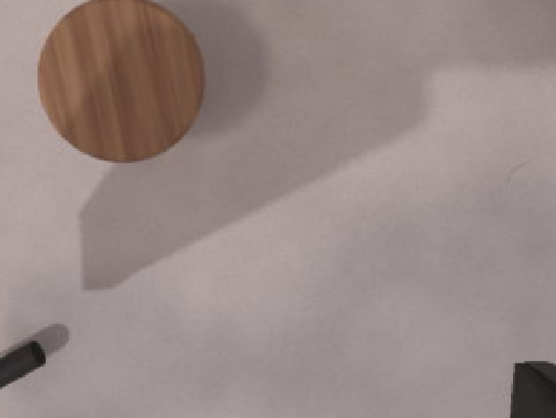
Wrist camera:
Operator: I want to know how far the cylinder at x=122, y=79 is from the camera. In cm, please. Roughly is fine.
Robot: 11 centimetres or so.
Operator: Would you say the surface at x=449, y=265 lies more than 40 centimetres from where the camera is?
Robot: No
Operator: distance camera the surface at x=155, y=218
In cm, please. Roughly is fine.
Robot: 15 centimetres, roughly.
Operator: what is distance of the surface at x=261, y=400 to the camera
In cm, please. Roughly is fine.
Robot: It's roughly 16 centimetres from the lens.
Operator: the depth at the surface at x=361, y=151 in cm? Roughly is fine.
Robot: 15 centimetres from the camera.
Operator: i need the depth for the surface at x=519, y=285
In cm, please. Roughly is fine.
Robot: It's roughly 16 centimetres from the lens.
